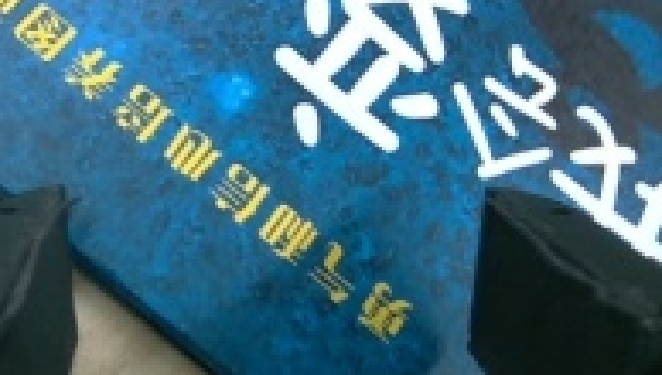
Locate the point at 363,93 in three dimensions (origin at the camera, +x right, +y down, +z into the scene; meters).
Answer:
(0.005, -0.016, 0.128)

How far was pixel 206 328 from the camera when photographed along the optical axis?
0.099 metres

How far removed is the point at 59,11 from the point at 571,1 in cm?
10.7

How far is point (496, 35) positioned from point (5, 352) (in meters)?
0.113

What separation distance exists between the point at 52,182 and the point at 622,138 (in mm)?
108

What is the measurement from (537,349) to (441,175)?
4.6 centimetres

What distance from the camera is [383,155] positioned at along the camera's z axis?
0.125 m

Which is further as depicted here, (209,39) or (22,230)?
(209,39)

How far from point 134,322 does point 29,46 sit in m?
0.043

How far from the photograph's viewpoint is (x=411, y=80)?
0.135m

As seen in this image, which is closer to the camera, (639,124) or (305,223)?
(305,223)

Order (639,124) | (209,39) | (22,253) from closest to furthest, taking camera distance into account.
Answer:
(22,253) → (209,39) → (639,124)

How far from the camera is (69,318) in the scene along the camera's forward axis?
88mm

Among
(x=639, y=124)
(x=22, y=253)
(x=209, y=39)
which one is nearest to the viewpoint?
(x=22, y=253)

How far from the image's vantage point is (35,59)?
103 mm

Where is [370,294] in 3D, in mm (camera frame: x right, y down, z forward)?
(5, 16, 112)

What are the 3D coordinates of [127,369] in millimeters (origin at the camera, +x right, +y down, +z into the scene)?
(-31, 28, 110)

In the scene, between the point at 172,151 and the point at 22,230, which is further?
the point at 172,151

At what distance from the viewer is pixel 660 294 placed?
0.248 feet

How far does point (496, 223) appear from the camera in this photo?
0.315 ft

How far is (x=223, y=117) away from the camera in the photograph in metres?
0.114

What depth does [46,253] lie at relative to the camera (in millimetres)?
79
